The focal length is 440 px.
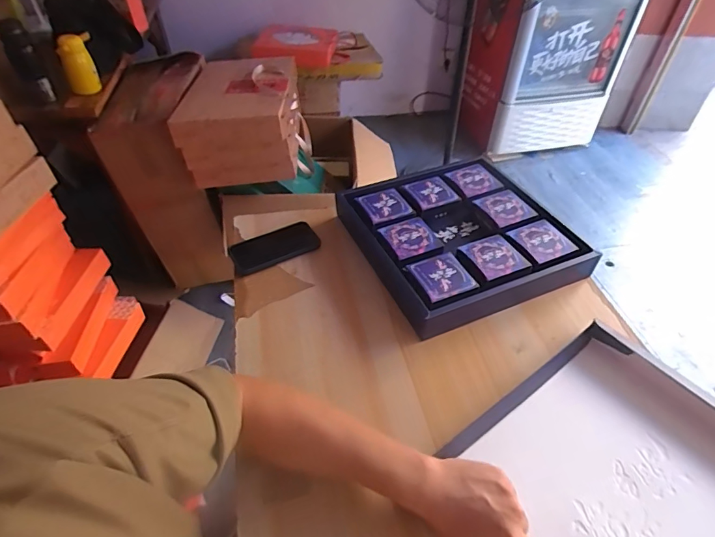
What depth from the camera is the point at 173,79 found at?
144.6cm

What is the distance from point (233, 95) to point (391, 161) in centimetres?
75.9

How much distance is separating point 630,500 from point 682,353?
149.1 centimetres

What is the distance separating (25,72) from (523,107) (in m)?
2.289

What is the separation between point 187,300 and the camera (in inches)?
68.09

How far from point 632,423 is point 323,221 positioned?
608mm

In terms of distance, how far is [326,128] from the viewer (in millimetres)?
1949

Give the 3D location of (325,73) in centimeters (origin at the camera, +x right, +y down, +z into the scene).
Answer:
(-15.6, -96.2, 219.0)

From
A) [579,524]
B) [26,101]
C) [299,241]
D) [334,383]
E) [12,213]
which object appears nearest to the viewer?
[579,524]

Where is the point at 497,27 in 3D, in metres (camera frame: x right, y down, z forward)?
(0.739, -1.267, 2.336)

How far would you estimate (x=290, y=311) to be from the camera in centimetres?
72.1

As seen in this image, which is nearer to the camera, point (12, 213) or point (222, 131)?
point (12, 213)

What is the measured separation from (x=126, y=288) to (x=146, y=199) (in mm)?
433

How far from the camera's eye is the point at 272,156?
1344 millimetres

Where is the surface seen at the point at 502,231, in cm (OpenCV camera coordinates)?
(26.0, -6.7, 79.6)

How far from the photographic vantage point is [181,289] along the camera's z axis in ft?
5.830

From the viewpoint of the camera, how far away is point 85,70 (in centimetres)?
122.2

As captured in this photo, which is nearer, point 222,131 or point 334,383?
point 334,383

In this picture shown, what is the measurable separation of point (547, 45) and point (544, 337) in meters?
2.152

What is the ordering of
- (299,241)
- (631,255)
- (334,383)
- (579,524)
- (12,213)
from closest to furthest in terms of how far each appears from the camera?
(579,524), (334,383), (299,241), (12,213), (631,255)

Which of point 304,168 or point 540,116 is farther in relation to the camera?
point 540,116

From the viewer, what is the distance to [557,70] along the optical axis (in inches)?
95.72

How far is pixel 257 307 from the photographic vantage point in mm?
719
